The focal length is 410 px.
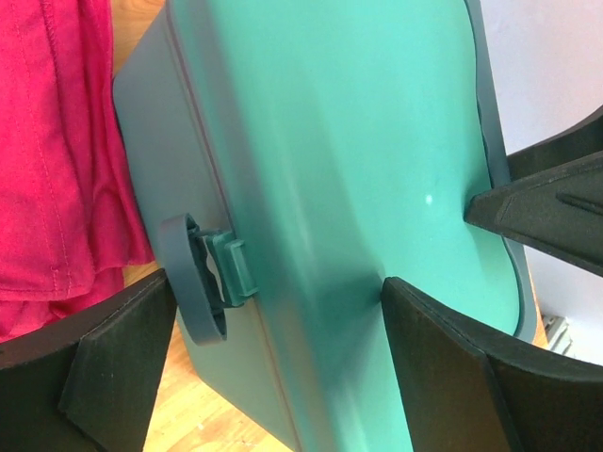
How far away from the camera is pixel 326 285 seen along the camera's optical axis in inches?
5.19

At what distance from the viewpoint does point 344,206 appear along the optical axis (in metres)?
0.137

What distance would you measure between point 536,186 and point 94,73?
0.720 ft

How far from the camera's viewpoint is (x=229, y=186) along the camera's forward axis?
133mm

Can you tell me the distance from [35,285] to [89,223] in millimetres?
41

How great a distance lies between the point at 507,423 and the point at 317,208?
7.9cm

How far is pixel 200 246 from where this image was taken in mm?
141

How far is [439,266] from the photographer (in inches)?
6.75

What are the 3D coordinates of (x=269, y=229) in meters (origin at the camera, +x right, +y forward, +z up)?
(-0.010, 0.126, -0.001)

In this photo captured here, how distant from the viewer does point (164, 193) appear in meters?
0.185

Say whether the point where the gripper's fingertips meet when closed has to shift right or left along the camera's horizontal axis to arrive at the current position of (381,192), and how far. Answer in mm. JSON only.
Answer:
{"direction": "right", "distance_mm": 37}

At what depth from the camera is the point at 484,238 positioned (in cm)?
19.5

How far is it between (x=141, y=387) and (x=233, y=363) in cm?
8.6

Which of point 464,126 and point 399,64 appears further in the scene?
point 464,126

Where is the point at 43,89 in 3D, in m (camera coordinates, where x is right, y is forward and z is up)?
(-0.125, 0.190, 0.066)

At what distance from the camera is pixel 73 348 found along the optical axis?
74 mm

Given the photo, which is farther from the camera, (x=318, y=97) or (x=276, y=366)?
(x=276, y=366)

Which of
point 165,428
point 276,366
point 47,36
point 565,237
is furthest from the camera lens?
point 165,428

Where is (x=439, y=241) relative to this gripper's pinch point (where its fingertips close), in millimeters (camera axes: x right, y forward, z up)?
(66, 23, 14)

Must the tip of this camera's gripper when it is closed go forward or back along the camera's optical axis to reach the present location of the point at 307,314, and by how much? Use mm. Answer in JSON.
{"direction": "back", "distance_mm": 19}

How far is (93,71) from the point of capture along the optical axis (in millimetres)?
209

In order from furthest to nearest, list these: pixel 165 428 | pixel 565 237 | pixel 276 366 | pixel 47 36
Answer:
1. pixel 165 428
2. pixel 47 36
3. pixel 565 237
4. pixel 276 366

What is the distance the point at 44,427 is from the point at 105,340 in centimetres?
2.3

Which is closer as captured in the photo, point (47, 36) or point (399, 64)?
point (399, 64)

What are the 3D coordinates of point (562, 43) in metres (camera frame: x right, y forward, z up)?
(0.292, 0.469, 0.204)

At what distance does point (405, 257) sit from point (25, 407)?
12.8cm

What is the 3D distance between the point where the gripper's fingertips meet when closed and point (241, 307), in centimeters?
2.0
